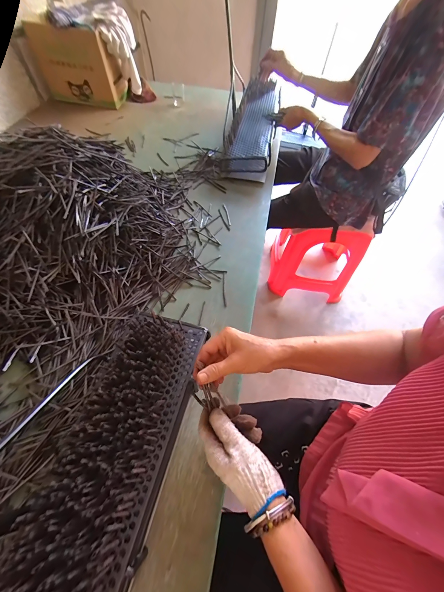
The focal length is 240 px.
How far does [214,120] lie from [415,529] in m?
1.316

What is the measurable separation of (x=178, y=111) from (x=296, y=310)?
1085 millimetres

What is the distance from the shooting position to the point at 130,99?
1.141 metres

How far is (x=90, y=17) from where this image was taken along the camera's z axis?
0.881 m

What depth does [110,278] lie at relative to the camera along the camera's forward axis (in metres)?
0.539

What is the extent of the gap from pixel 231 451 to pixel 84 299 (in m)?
0.428

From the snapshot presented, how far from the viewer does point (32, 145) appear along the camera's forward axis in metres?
0.523

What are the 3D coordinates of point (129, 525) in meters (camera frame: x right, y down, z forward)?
(-0.111, 0.275, 0.290)

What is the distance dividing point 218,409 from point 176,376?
0.086 meters

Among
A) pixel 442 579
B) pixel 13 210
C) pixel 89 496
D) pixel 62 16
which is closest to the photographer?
pixel 442 579

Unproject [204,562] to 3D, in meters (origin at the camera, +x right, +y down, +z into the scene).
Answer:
(-0.024, 0.363, 0.330)

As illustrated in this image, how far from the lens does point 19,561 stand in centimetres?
25.1

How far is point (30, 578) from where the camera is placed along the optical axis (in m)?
0.243

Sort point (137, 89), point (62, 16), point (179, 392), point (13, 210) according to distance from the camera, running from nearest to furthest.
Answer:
point (179, 392) < point (13, 210) < point (62, 16) < point (137, 89)

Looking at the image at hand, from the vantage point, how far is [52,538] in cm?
26.1

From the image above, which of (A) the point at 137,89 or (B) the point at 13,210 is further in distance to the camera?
(A) the point at 137,89

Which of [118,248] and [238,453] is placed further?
[118,248]

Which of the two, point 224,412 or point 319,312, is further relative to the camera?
point 319,312

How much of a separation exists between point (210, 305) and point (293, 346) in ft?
0.834

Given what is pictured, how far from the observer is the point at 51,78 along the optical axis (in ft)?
3.430

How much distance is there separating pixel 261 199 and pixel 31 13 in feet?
4.127

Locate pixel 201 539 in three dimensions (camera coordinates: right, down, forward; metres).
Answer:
(-0.029, 0.342, 0.340)

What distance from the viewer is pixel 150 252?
0.571 metres
